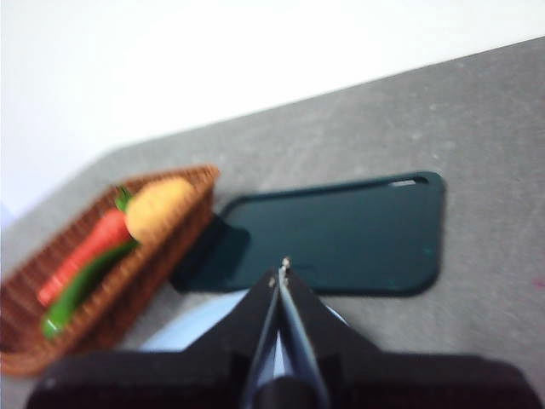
the carrot near x=85, y=250 or the potato near x=157, y=209 closer to fingers

the potato

